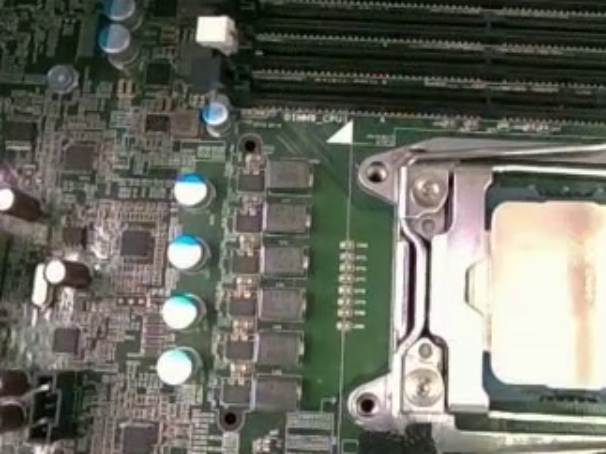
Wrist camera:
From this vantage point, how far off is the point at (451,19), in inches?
Approx. 7.4in.

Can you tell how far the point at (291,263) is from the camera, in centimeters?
Approx. 17.7cm.

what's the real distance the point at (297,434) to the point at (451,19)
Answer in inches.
Approx. 4.3in.

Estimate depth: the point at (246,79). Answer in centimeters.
Approx. 17.7cm.

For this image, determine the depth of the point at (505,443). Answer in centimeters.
Approx. 17.3cm.

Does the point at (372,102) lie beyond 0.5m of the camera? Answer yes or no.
No.

